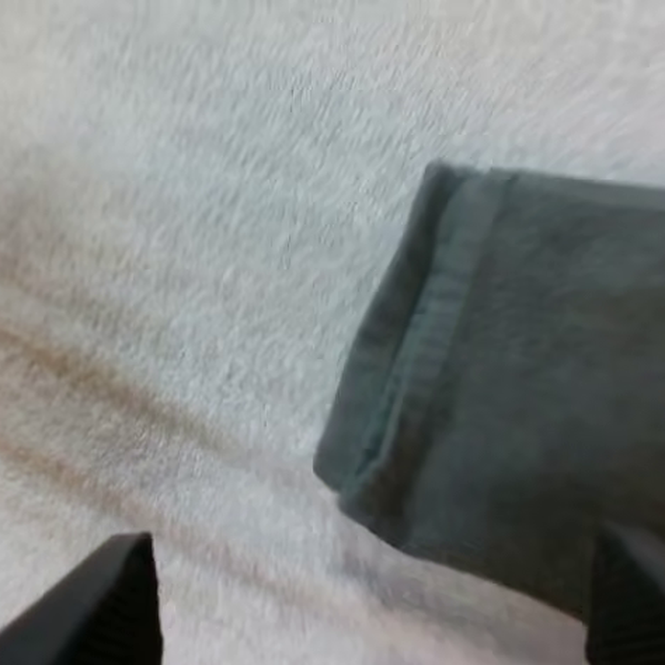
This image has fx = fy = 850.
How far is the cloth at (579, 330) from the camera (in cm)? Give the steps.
Real size ≈ 15.0 cm
Edge pixels: (496, 582), (628, 186)
Size in the image = √((628 − 496)² + (582 − 186)²) = 417 px
Depth = focal length × real size / size in the image = 850 × 15.0 / 417 = 30.6 cm
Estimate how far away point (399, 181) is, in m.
0.36
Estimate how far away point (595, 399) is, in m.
0.29
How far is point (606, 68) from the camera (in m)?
0.33
